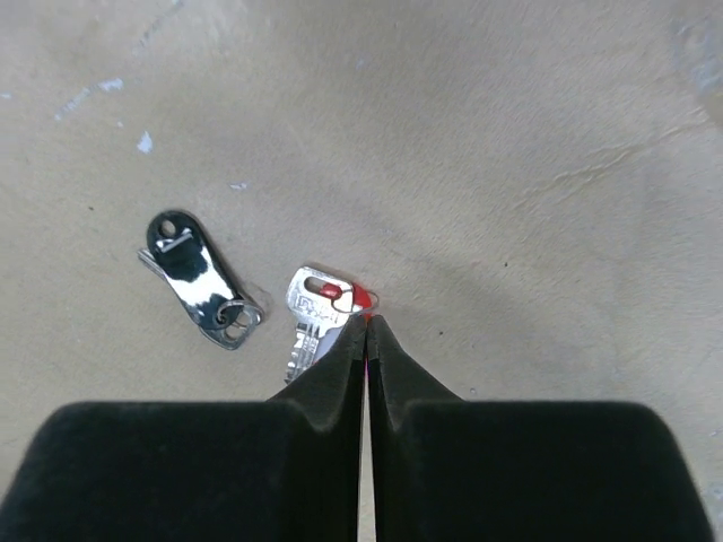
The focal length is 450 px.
Is the distance from the camera to point 120,228 smaller than the distance from the camera to point 546,88?
Answer: No.
What's the depth to point 403,62? Roughly is fine.
Answer: About 141 millimetres.
Looking at this photo, would you say point 68,364 is nearer to the camera than point 588,448?
Answer: No.
Give the depth of point 693,234 relative to the camera. Roughly is fine.
Answer: About 147 millimetres.
Find the real distance, not the image one, between point 588,448 and point 403,62. Roughly is fine.
Answer: About 136 millimetres.
Point 322,349 is how far from the camera? Roughly is fine.
Answer: About 171 millimetres.
How far is point 546,88 to point 68,364? Roughly is fine.
Answer: About 217 millimetres.
what is distance between point 693,234 and point 120,228
Roughly is fine.
Answer: About 205 millimetres.
